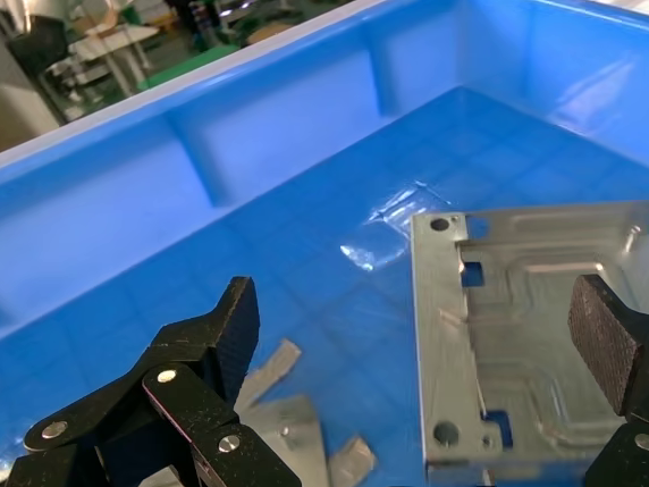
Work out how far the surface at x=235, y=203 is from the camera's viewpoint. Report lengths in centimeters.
31.5cm
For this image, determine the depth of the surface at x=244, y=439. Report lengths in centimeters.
9.0cm
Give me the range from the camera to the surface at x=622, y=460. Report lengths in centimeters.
7.6cm
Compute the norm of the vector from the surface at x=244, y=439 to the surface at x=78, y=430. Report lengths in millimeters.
33mm
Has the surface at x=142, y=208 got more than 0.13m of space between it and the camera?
Yes
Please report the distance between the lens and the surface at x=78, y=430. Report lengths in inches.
3.8in
